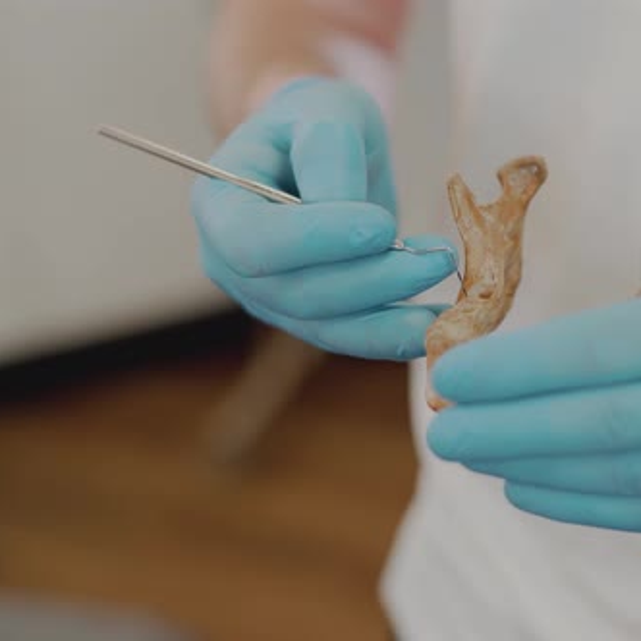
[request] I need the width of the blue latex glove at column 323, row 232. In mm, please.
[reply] About 96 millimeters
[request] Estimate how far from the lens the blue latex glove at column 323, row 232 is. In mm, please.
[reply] About 585 millimeters
